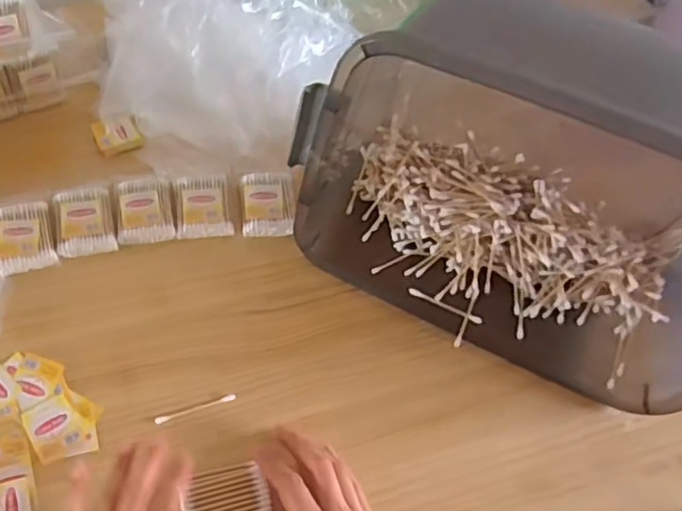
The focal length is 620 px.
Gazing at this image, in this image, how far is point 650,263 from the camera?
0.695m

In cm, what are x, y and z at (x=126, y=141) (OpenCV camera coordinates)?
(-23.4, -12.5, 65.2)

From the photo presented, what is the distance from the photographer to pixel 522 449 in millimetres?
590

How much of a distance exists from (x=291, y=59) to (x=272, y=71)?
33 millimetres

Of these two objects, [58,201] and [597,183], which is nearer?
[58,201]

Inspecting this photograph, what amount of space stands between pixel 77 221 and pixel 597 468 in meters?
0.523

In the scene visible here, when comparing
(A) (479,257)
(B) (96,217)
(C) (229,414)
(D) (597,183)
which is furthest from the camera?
(D) (597,183)

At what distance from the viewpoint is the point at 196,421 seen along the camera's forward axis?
51.6 cm

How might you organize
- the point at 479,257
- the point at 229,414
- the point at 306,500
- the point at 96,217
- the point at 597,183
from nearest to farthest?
the point at 306,500 → the point at 229,414 → the point at 96,217 → the point at 479,257 → the point at 597,183

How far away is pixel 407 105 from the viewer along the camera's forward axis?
0.697m

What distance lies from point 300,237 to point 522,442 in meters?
0.270

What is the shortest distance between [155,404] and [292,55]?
16.31 inches

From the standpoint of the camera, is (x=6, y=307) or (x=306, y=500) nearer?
(x=306, y=500)

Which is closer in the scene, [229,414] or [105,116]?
[229,414]

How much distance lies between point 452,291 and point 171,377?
0.280m

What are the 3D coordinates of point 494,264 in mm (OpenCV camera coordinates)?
(145, 9, 653)

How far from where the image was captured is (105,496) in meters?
0.424

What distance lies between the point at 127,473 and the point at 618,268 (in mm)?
485

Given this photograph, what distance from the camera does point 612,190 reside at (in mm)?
739

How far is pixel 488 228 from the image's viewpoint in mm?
644

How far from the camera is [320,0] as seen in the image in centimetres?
78.2

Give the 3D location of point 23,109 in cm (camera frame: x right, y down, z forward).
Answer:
(-35.8, -16.6, 65.7)

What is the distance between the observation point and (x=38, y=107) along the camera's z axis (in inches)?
26.13
